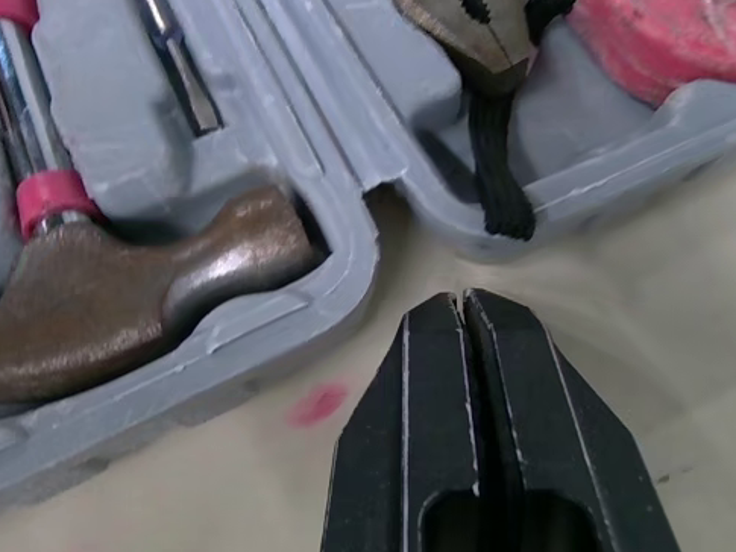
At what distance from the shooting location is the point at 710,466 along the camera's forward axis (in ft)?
0.30

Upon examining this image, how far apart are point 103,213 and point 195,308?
2.8cm

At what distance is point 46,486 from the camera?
90mm

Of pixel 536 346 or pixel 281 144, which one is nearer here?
pixel 536 346

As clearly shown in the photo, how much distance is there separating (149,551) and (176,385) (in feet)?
0.10

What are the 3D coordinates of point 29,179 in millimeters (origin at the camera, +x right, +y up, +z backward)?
(-58, 17, -105)

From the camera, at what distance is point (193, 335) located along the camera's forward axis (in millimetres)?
90

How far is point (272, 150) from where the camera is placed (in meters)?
0.10

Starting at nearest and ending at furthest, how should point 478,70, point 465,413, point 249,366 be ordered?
point 465,413 < point 249,366 < point 478,70

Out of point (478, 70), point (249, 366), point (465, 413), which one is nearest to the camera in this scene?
point (465, 413)

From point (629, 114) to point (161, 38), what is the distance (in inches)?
3.68

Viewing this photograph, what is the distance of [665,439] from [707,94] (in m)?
0.06

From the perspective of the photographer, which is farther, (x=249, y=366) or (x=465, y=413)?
(x=249, y=366)

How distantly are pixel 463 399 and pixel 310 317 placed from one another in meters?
0.03

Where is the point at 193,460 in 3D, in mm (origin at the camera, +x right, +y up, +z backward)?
(-29, -30, -99)

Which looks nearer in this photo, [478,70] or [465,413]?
[465,413]

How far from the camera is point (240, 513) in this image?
9.5 centimetres

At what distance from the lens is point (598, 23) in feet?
0.37

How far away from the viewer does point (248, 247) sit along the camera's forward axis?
0.10m

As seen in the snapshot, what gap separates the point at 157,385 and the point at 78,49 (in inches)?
2.76

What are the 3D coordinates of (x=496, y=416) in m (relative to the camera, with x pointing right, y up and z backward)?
(0.015, -0.016, -0.066)

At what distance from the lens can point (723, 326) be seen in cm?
10.1

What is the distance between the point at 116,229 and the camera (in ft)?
0.35
